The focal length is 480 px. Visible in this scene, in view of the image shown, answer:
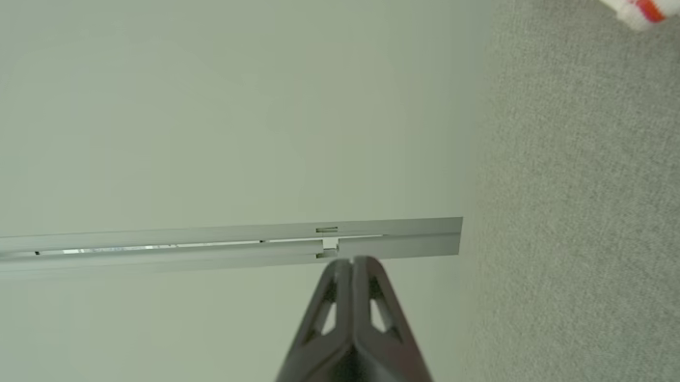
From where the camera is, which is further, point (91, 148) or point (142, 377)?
point (142, 377)

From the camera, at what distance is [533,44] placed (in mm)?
280

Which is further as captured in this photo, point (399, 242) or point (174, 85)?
point (399, 242)

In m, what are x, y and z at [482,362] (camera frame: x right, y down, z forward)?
(0.111, 0.133, 0.362)

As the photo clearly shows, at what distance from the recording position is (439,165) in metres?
0.731

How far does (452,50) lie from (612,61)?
476 mm

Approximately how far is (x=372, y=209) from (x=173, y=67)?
1.149ft

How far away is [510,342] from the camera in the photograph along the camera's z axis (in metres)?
0.305

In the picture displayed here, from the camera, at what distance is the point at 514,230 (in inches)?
11.86

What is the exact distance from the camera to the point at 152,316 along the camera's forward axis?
770 millimetres

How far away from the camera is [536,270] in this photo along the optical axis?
269 mm

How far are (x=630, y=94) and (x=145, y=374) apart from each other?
85.2 centimetres

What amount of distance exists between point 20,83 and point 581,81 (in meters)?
0.675

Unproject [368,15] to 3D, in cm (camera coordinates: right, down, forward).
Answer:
(3.7, -22.5, 63.9)

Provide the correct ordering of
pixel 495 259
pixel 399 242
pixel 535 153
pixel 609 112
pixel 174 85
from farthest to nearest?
pixel 399 242 > pixel 174 85 > pixel 495 259 > pixel 535 153 > pixel 609 112

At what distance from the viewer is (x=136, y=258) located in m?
0.722

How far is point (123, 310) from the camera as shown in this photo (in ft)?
2.495

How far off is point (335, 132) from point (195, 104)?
19.7 cm

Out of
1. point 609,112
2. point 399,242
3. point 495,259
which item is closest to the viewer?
point 609,112

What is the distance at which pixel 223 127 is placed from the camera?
67.9 centimetres

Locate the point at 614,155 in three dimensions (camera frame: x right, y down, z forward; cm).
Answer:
(11.6, -1.5, 20.3)

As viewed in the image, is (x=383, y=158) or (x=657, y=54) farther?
(x=383, y=158)

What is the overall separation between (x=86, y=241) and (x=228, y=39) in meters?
0.374
